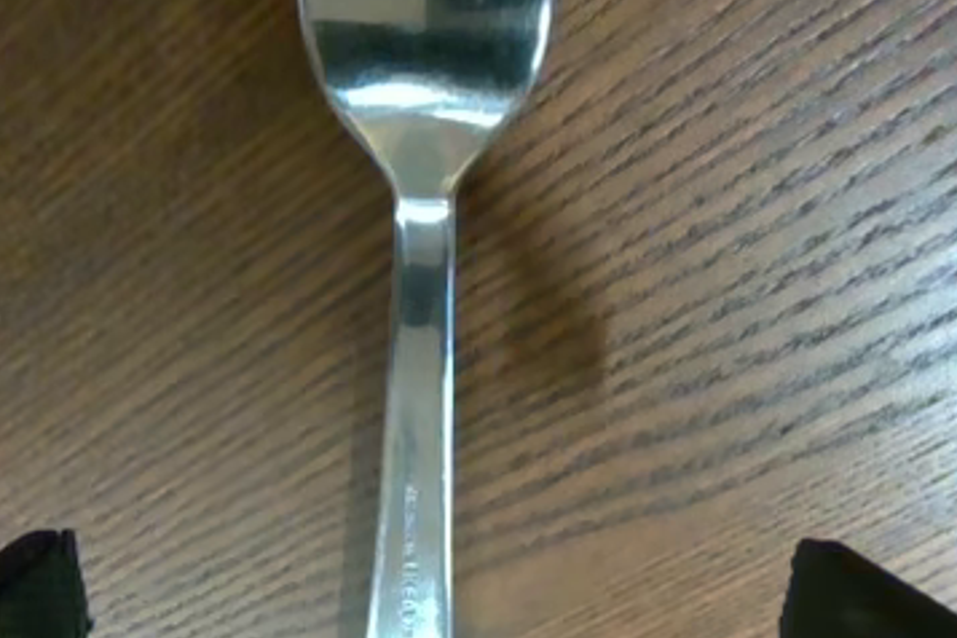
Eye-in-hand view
The forward distance from the fingertips along the approach axis to the handle near (419, 400) is one inch.
